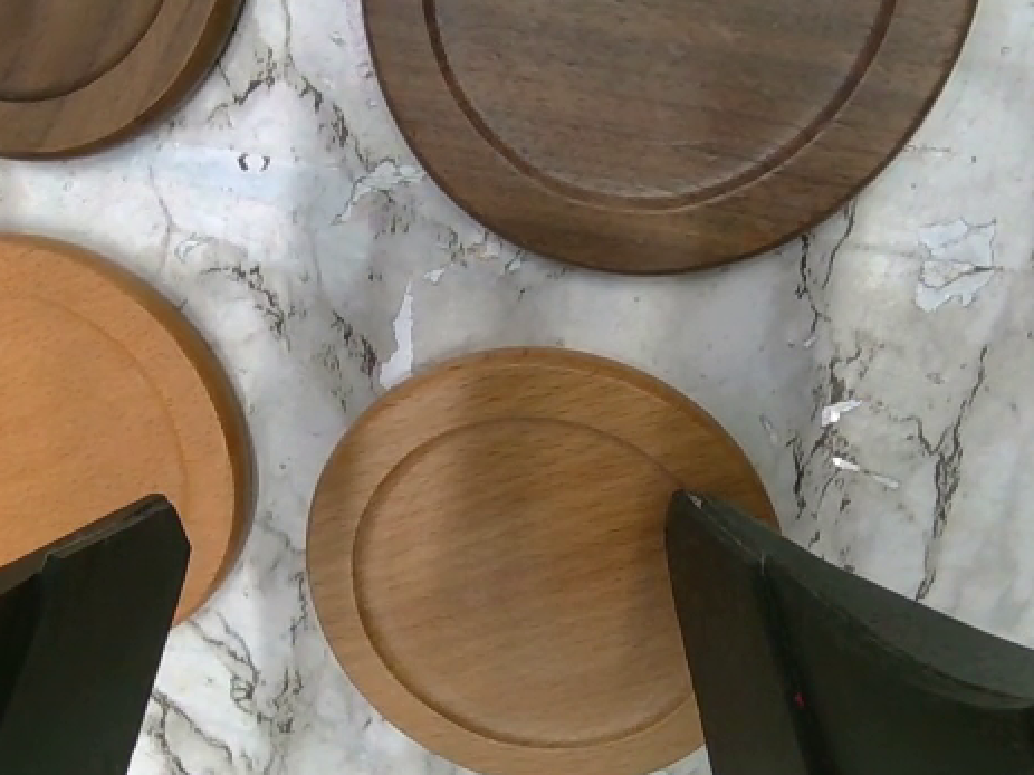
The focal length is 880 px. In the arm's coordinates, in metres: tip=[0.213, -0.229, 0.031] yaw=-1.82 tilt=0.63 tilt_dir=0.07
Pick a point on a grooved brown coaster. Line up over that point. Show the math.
Grooved brown coaster: at (490, 584)
Where the gripper would land: (438, 490)
Offset right in the image ≈ 0.009 m
Offset up in the image ≈ -0.018 m
Image right, in the arm's axes = (cos(yaw), sin(yaw)) = (cos(-1.82), sin(-1.82)) = (-0.247, -0.969)
Image up, in the arm's axes = (-sin(yaw), cos(yaw)) = (0.969, -0.247)
Move = offset right * image right + offset up * image up = 0.009 * (-0.247, -0.969) + (-0.018) * (0.969, -0.247) = (-0.020, -0.004) m
Target = tip + move = (0.213, -0.229) + (-0.020, -0.004) = (0.193, -0.233) m
Length of the move = sqrt((-0.020)^2 + (-0.004)^2) = 0.02040 m
Already lined up (within 0.02 m)? 0.02040 >= 0.02, so no
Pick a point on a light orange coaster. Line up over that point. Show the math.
Light orange coaster: at (27, 391)
Where the gripper would land: (438, 490)
Offset right in the image ≈ -0.084 m
Offset up in the image ≈ 0.014 m
Image right, in the arm's axes = (cos(yaw), sin(yaw)) = (cos(-1.82), sin(-1.82)) = (-0.247, -0.969)
Image up, in the arm's axes = (-sin(yaw), cos(yaw)) = (0.969, -0.247)
Move = offset right * image right + offset up * image up = -0.084 * (-0.247, -0.969) + 0.014 * (0.969, -0.247) = (0.034, 0.078) m
Target = tip + move = (0.213, -0.229) + (0.034, 0.078) = (0.247, -0.151) m
Length of the move = sqrt(0.034^2 + 0.078^2) = 0.085 m
Already lined up (within 0.02 m)? 0.085 >= 0.02, so no
